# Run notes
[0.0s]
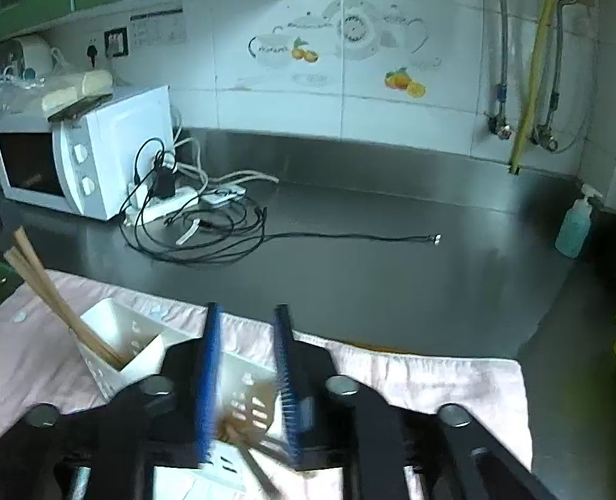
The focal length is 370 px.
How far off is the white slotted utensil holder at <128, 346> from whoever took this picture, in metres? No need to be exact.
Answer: 0.33 meters
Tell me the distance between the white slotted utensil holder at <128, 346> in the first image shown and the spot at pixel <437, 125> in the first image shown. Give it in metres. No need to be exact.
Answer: 0.80 meters
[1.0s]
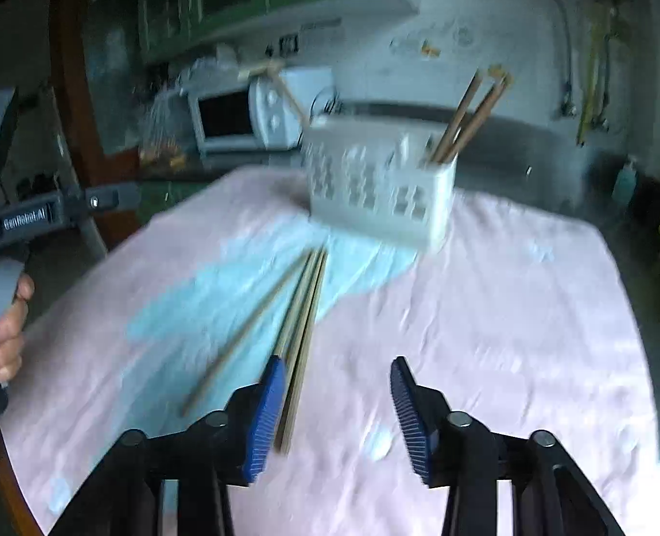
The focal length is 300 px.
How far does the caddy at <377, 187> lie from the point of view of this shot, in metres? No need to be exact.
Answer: 0.33 meters
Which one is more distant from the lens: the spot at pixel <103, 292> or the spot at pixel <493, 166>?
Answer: the spot at pixel <493, 166>
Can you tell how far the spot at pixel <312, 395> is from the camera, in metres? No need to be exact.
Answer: 0.21 meters
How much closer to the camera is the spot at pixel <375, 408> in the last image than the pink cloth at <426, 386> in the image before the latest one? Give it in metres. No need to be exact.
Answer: 0.23 meters
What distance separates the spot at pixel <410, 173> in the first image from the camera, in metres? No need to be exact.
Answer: 0.88 meters
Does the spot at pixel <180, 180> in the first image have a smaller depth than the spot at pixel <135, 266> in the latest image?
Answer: no
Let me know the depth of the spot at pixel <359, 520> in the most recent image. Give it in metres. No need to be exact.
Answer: 0.13 meters
